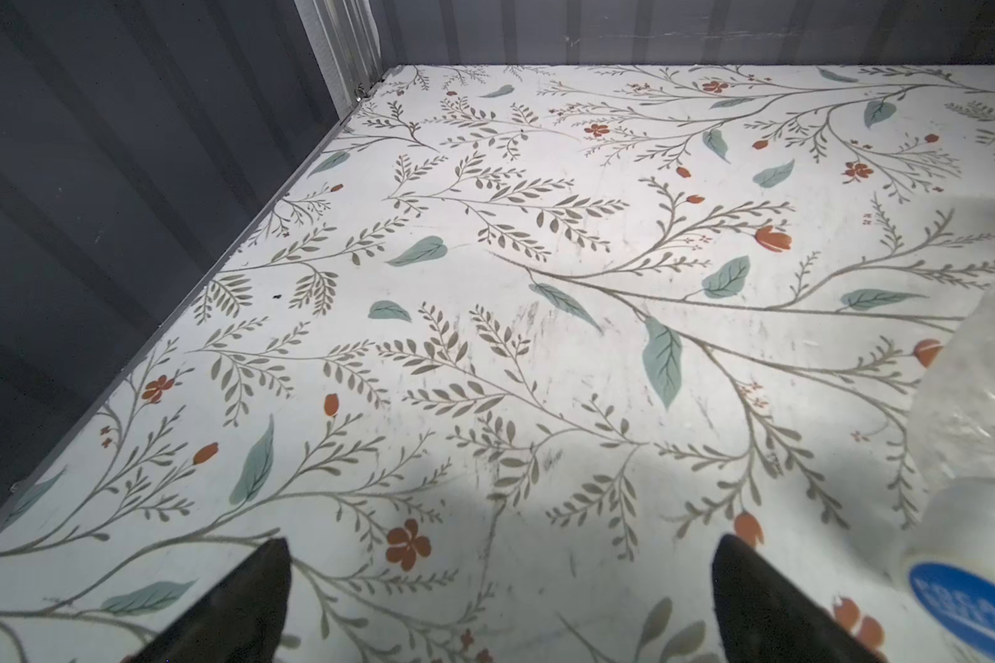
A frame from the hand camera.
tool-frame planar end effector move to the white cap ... Right 11 cm / down 0 cm.
